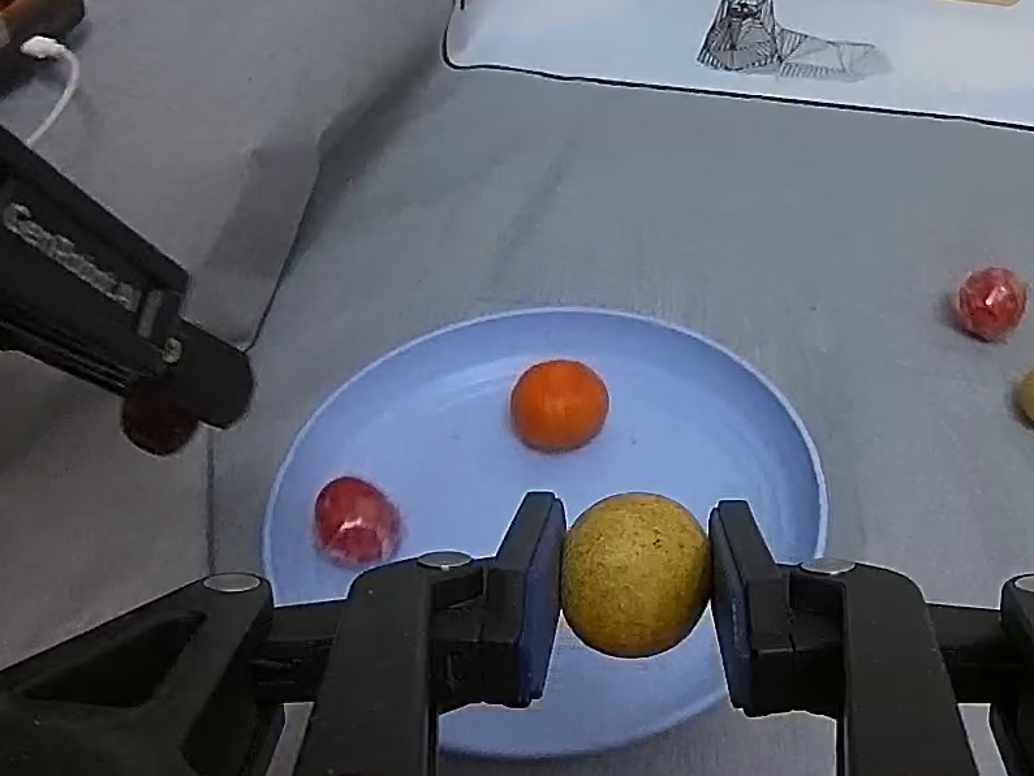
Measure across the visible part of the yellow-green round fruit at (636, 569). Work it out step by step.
Actual size ~ 2.2 cm
Endpoints: (636, 494), (636, 658)
Apparent size = 658 - 494 = 164 px
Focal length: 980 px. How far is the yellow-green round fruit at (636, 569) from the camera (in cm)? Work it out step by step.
Depth = focal length * actual size / apparent size = 980 * 2.2 / 164 = 13.1 cm
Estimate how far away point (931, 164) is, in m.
0.519
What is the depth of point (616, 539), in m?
0.123
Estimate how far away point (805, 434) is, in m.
0.346
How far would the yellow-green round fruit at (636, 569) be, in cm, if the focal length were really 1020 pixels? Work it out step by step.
Depth = focal length * actual size / apparent size = 1020 * 2.2 / 164 = 13.7 cm
